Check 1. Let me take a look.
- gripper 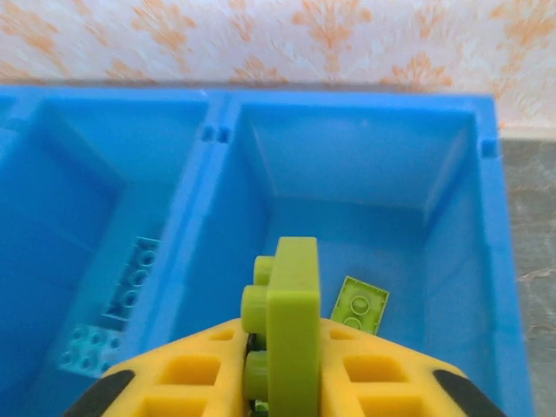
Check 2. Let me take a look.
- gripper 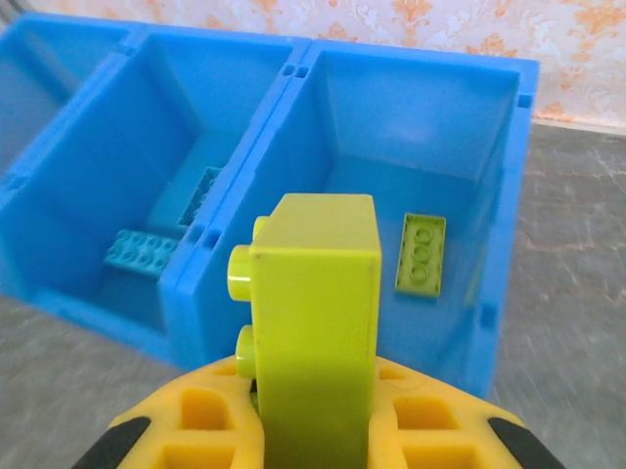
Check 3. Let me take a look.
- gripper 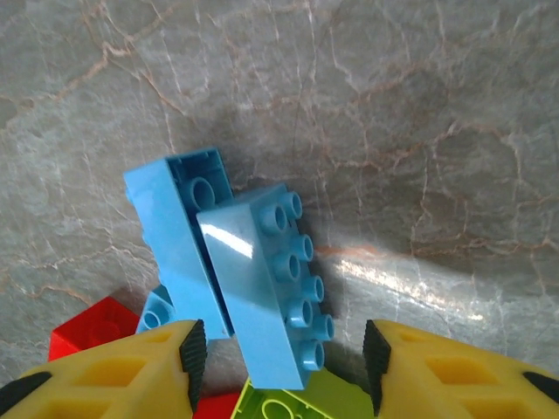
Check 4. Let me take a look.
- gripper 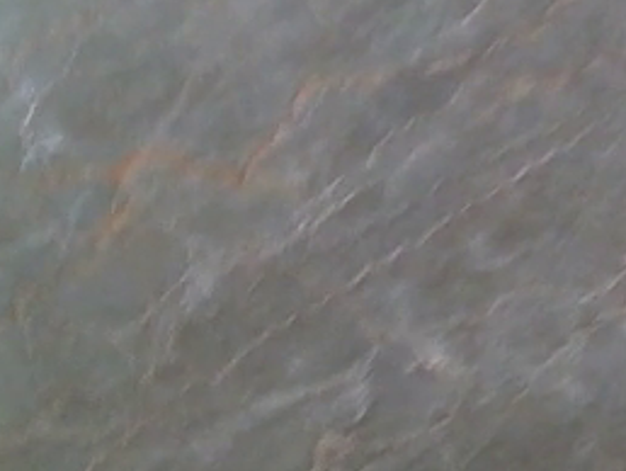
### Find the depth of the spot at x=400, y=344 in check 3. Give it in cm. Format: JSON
{"result_cm": 7.4}

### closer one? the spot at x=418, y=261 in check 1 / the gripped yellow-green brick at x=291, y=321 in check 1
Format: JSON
{"result": "gripped yellow-green brick at x=291, y=321 in check 1"}

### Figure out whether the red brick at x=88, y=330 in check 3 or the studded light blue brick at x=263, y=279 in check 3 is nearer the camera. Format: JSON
{"result": "studded light blue brick"}

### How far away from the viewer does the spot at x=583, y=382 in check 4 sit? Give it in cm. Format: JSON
{"result_cm": 18.9}

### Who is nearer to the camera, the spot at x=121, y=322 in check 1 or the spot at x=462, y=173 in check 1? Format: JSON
{"result": "spot at x=462, y=173 in check 1"}

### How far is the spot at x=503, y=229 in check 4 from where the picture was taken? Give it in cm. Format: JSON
{"result_cm": 21.3}

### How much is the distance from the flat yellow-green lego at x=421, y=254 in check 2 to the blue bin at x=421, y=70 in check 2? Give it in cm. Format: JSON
{"result_cm": 13.1}

